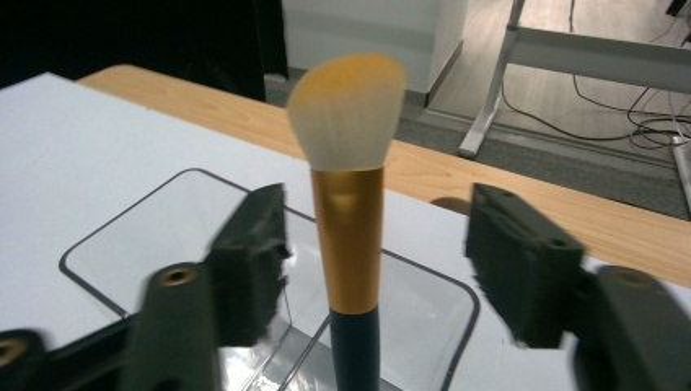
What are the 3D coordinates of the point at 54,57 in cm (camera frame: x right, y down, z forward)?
(-74.8, -35.8, 90.7)

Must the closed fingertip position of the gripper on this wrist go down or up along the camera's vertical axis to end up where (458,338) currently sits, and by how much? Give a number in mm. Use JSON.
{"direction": "down", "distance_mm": 35}

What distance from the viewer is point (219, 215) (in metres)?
0.162

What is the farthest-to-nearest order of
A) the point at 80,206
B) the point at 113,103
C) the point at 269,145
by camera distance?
the point at 113,103 → the point at 269,145 → the point at 80,206

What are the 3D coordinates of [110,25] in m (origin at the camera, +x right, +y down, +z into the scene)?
(-0.677, -0.495, 1.015)

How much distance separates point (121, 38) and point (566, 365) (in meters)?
1.306

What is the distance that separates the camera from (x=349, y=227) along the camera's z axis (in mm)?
104

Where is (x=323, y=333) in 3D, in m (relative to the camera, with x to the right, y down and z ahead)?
(-0.012, 0.078, 0.200)

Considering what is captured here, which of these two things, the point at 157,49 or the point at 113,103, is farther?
the point at 157,49

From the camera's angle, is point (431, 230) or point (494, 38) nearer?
point (431, 230)

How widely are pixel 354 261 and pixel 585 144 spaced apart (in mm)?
1815

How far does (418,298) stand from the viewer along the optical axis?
127mm

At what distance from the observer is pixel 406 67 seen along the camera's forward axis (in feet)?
5.591

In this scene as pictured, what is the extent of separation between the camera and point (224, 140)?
0.350 metres

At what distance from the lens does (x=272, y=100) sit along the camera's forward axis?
1.804 meters

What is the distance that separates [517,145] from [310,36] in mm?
1122

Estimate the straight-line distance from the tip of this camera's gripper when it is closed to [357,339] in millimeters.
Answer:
39

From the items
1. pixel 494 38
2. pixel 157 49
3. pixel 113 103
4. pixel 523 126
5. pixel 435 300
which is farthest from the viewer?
pixel 494 38

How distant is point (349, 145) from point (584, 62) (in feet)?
5.570

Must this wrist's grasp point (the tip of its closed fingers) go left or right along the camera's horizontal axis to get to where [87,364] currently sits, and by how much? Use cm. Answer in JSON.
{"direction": "left", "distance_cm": 5.2}

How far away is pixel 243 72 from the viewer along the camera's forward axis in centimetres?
136.6

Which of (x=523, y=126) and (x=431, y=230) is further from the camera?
(x=523, y=126)

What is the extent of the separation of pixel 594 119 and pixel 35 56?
84.79 inches

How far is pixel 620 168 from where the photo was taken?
1427 millimetres

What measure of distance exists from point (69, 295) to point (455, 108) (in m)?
1.783

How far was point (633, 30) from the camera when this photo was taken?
8.864 ft

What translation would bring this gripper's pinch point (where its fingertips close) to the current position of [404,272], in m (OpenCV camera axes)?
(0.012, 0.018, 0.010)
